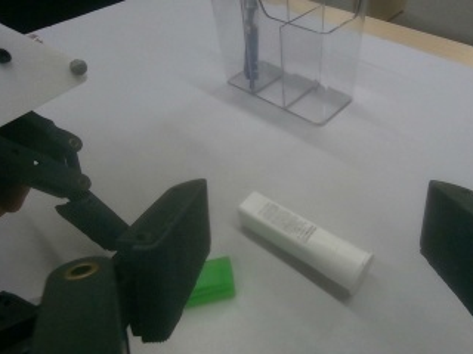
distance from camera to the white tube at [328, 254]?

18.3 centimeters

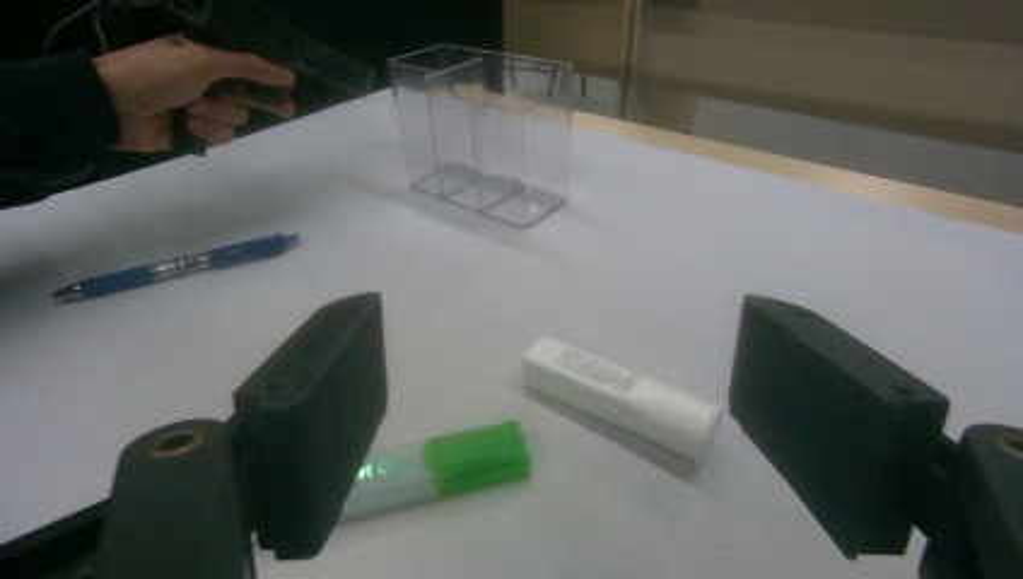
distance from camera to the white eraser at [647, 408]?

21.7 centimeters

